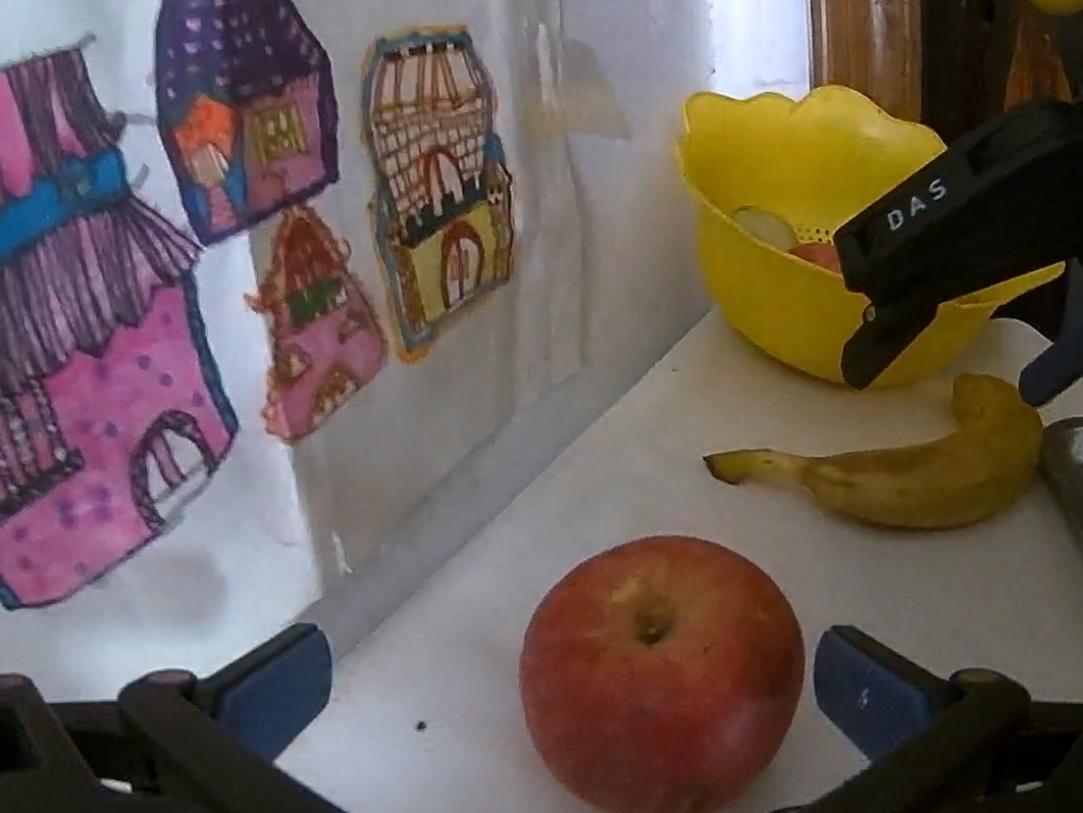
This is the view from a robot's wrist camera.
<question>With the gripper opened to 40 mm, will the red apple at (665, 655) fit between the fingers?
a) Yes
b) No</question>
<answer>b</answer>
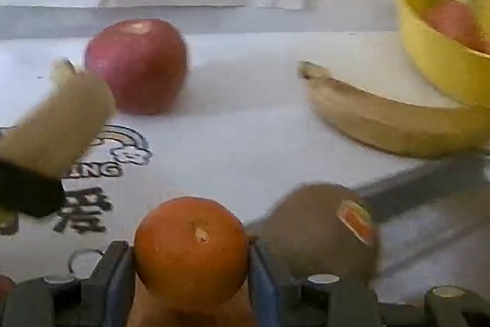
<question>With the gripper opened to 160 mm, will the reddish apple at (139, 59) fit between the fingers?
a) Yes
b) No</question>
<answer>a</answer>
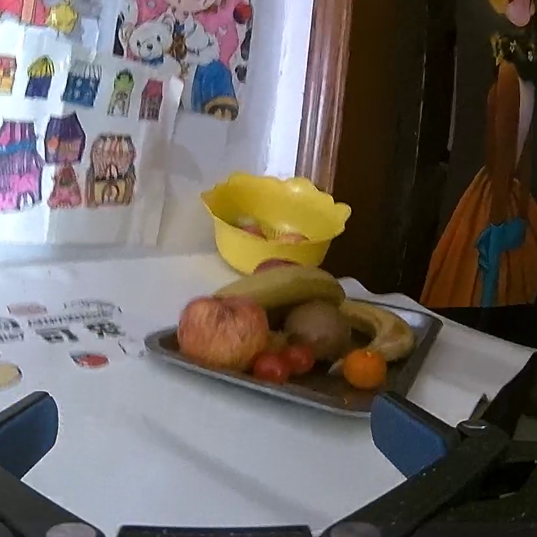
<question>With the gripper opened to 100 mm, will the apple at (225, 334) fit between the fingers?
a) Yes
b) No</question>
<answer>a</answer>
